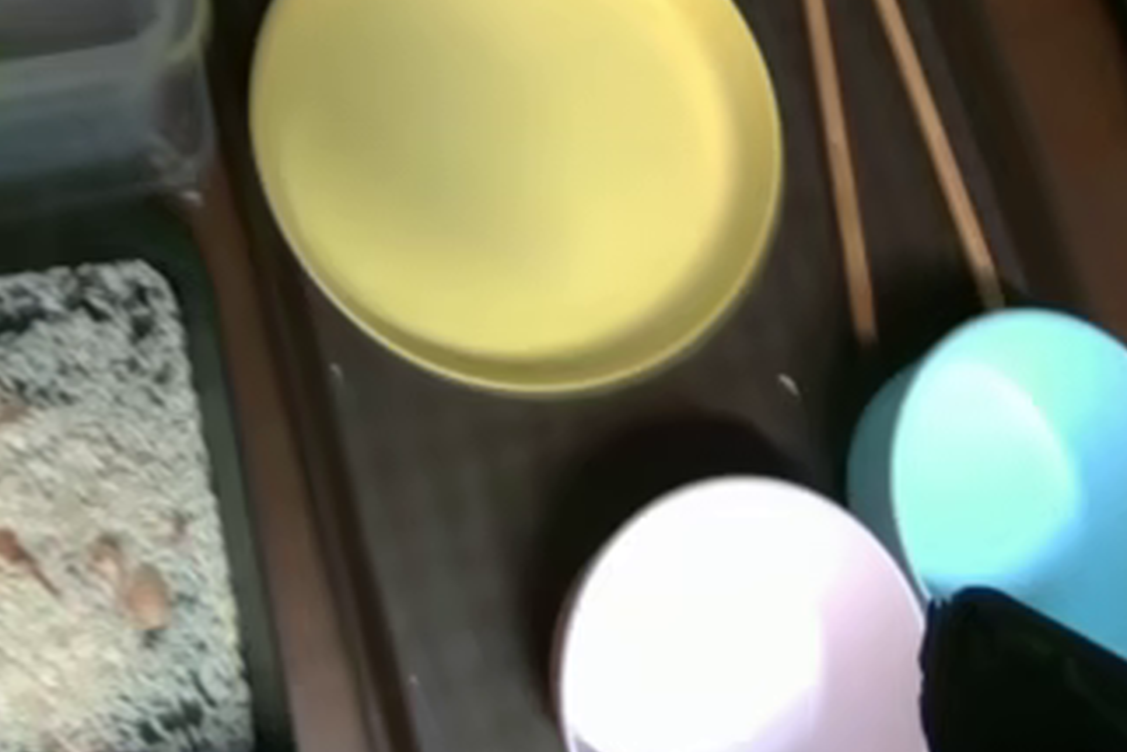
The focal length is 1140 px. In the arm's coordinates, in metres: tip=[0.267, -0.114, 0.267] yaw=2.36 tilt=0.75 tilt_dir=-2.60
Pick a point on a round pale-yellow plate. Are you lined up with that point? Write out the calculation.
Round pale-yellow plate: at (512, 96)
Where the gripper would land if lowered straight down: (224, 586)
Error right in the picture ≈ 0.091 m
Error up in the picture ≈ 0.168 m
Picture right, in the arm's axes = (cos(yaw), sin(yaw)) = (cos(2.36), sin(2.36)) = (-0.710, 0.704)
Picture up, in the arm's axes = (-sin(yaw), cos(yaw)) = (-0.704, -0.710)
Move = error right · picture right + error up · picture up = 0.091 · (-0.710, 0.704) + 0.168 · (-0.704, -0.710) = (-0.183, -0.055) m
New position = tip + move = (0.267, -0.114) + (-0.183, -0.055) = (0.084, -0.169) m
Length of the move = √((-0.183)² + (-0.055)²) = 0.191 m
Lined up (within 0.02 m)? 0.191 ≥ 0.02, so no
